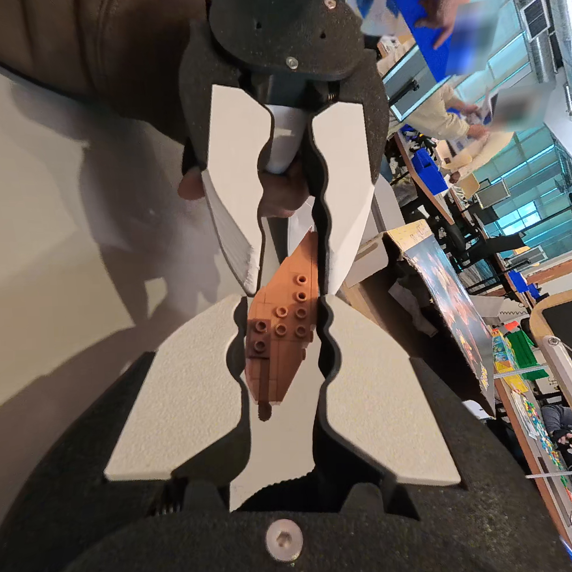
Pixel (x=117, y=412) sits 7.1 cm from the camera.
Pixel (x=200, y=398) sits 7.6 cm from the camera.
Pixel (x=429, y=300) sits 55.3 cm from the camera.
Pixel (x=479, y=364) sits 41.8 cm from the camera.
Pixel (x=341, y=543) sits 4.6 cm from the camera.
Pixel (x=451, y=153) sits 283.8 cm from the camera.
